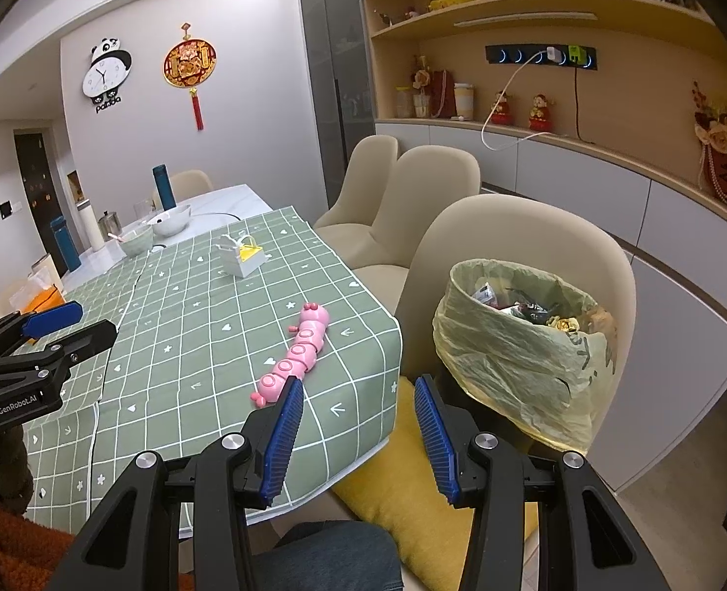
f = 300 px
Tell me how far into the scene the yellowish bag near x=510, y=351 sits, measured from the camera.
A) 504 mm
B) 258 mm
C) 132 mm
B

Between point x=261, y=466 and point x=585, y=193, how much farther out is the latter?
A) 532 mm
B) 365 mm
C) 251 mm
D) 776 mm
A

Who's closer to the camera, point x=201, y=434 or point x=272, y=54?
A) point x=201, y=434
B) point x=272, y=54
A

